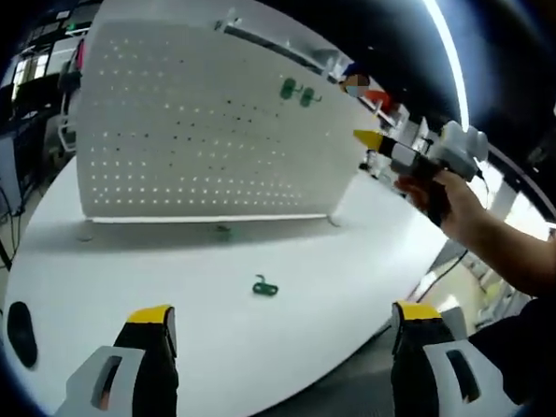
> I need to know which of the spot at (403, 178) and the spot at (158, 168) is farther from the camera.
the spot at (158, 168)
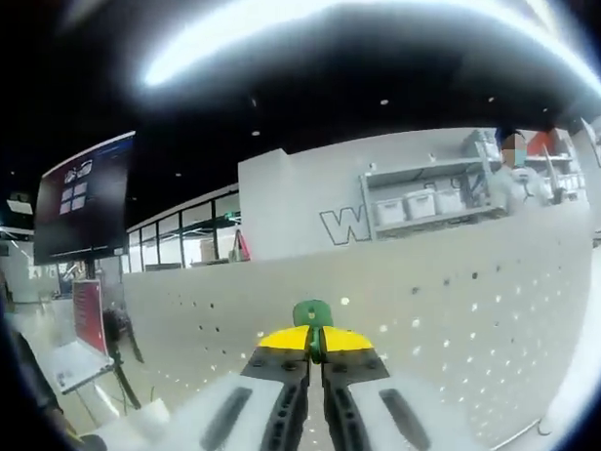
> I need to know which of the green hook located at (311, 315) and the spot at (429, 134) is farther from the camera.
the spot at (429, 134)
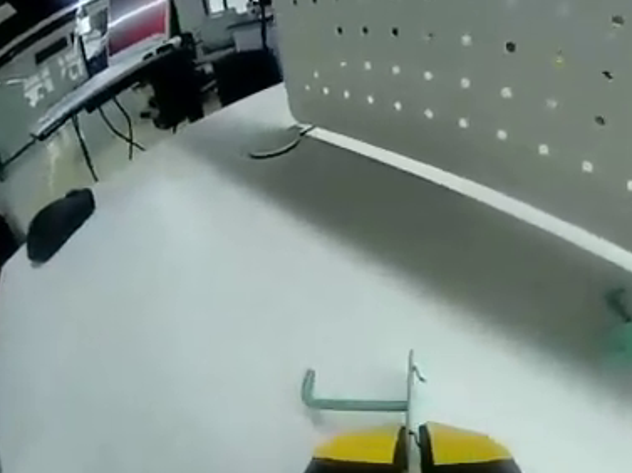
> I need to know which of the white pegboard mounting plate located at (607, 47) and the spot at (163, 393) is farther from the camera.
the spot at (163, 393)
